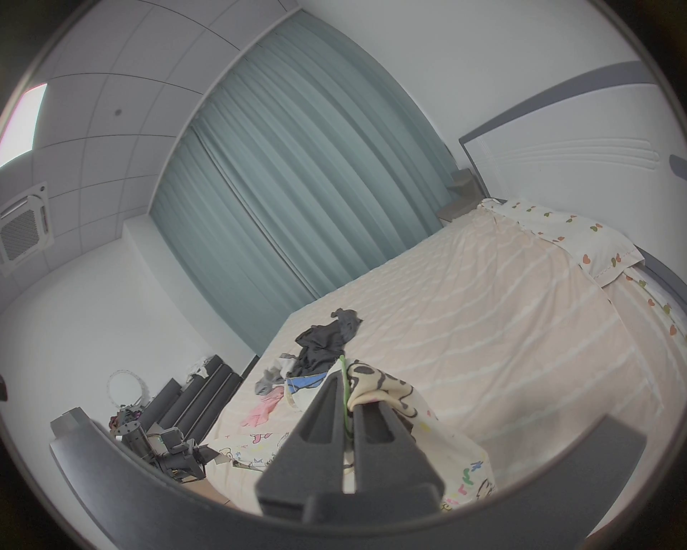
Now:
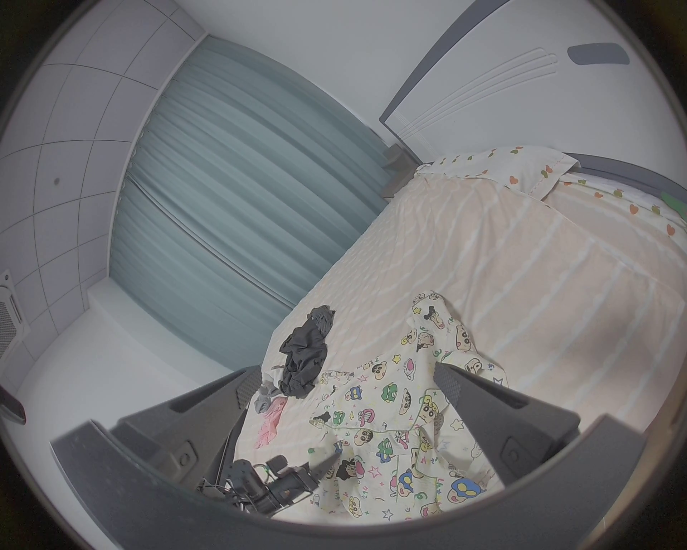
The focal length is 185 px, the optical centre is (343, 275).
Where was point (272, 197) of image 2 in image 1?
[329, 185]
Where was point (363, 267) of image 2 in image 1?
[403, 285]
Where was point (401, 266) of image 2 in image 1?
[446, 302]
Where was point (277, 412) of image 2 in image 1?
[275, 400]
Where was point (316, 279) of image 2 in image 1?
[348, 277]
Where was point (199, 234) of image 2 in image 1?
[248, 200]
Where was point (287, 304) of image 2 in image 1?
[312, 293]
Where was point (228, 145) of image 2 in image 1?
[299, 122]
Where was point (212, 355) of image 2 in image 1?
[224, 316]
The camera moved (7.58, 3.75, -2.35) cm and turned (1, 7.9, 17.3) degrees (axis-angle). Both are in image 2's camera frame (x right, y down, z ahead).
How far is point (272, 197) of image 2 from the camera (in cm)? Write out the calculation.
In image 1: (329, 185)
Lens distortion: small
With the camera's turn undone = (329, 185) rotated by (-1, -7.9, -17.3) degrees = (277, 199)
Parallax in x = 277 − 272 = 5 px, too small to triangulate
Estimated depth ≈ 143.8 cm
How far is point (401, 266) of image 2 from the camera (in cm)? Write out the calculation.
In image 1: (446, 302)
Lens distortion: too large to triangulate
Estimated depth ≈ 64.2 cm
